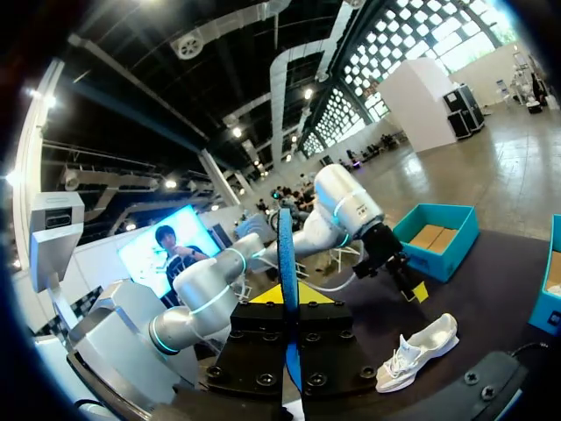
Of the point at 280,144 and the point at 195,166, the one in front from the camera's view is the point at 195,166.
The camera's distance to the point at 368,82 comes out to 5.21m.
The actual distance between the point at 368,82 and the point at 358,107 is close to 1.33m.
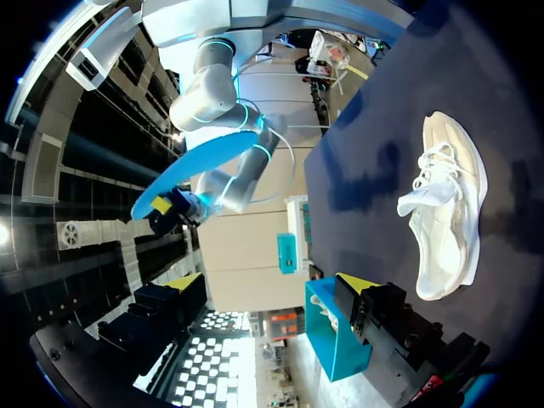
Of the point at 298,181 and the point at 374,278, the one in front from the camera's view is the point at 374,278.
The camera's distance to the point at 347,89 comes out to 1.56m.
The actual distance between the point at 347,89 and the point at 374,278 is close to 1.97m.
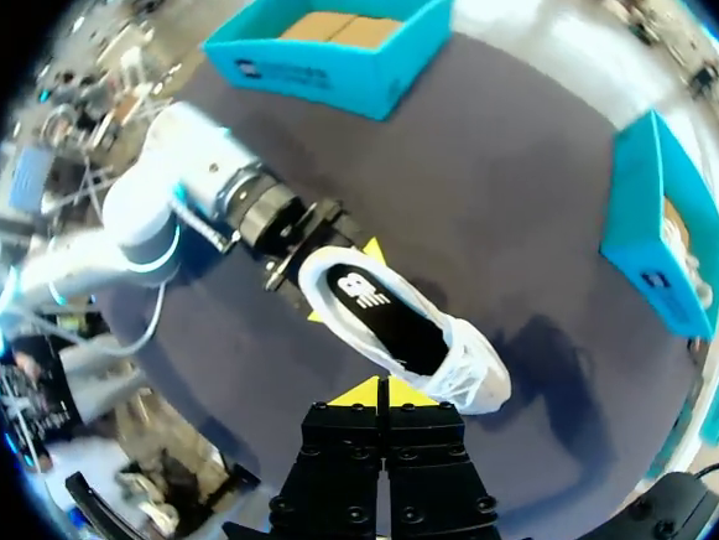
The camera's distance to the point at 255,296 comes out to 0.36m.
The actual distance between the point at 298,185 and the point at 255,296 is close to 0.17m.
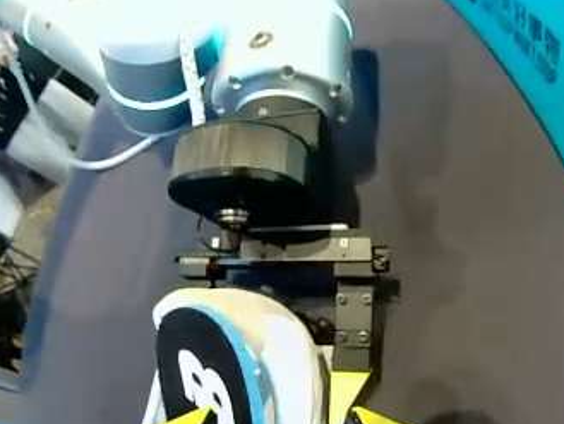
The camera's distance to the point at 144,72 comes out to 0.26m.
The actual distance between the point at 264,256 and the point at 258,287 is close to 0.03m.
